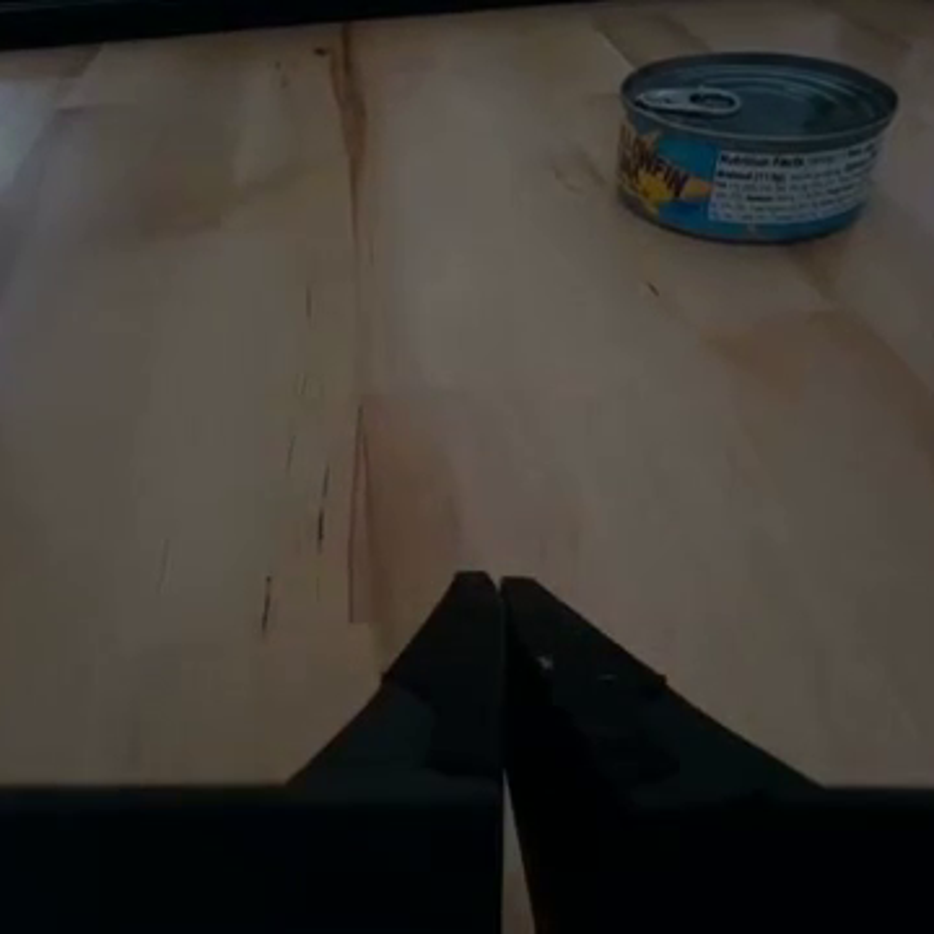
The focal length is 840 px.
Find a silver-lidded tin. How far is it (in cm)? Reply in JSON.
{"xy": [751, 131], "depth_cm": 26.0}
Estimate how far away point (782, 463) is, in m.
0.188
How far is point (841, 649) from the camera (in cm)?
15.0
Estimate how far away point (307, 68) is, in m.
0.422
